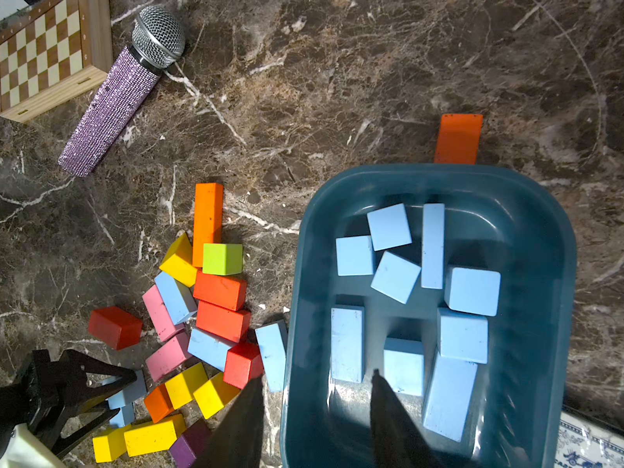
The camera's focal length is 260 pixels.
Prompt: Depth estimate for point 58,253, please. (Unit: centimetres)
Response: 41.3 cm.

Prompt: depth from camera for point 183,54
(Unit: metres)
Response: 0.334 m.

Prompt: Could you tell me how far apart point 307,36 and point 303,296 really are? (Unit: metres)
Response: 0.246 m.

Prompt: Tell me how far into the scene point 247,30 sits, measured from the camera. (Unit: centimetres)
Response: 30.1 cm.

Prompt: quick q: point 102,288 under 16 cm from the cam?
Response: No.

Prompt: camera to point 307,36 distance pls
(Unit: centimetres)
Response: 27.5 cm.

